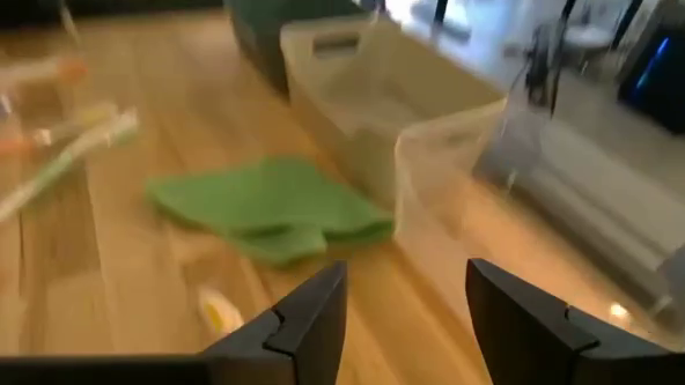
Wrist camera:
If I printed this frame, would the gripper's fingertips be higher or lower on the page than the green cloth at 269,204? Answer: lower
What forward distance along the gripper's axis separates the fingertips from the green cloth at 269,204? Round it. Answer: 17 cm
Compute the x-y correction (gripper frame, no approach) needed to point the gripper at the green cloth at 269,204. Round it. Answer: left by 9 cm, down by 4 cm
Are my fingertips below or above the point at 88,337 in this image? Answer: above
